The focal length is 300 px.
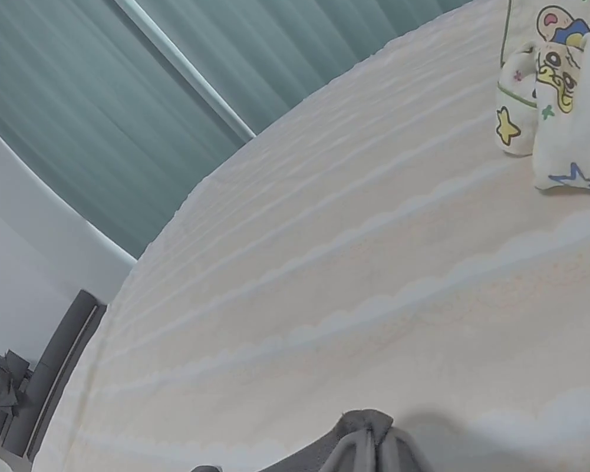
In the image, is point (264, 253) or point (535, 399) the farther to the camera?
point (264, 253)

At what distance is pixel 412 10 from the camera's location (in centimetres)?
106.6

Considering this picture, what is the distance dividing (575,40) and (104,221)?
2704 millimetres

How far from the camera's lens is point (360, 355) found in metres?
0.144

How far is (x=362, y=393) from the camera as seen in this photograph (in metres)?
0.127

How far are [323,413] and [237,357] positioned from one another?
106mm

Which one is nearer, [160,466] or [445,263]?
[445,263]

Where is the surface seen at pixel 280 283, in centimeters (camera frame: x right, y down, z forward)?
(-1.2, 3.9, 25.4)

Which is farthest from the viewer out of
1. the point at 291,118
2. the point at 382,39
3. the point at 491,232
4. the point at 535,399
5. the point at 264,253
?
the point at 382,39

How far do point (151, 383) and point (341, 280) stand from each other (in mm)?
265

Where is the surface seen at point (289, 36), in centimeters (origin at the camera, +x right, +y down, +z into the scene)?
(-6.0, -88.2, 126.6)

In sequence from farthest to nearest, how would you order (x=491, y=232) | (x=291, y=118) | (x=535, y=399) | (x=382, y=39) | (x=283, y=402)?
(x=382, y=39) > (x=291, y=118) > (x=283, y=402) > (x=491, y=232) > (x=535, y=399)

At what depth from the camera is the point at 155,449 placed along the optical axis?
0.223 meters

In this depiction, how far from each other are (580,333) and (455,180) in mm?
134

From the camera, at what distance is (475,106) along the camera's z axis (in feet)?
0.780

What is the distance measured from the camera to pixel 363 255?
20.1 cm

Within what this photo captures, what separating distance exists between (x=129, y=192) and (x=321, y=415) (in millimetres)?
2270

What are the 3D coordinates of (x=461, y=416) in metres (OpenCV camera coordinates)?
(0.059, 0.066, 0.088)

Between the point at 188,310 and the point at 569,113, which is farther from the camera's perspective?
the point at 188,310

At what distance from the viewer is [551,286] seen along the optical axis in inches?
3.69

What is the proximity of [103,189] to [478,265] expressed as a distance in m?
2.449

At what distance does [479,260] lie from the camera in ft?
0.424

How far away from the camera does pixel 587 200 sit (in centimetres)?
10.3
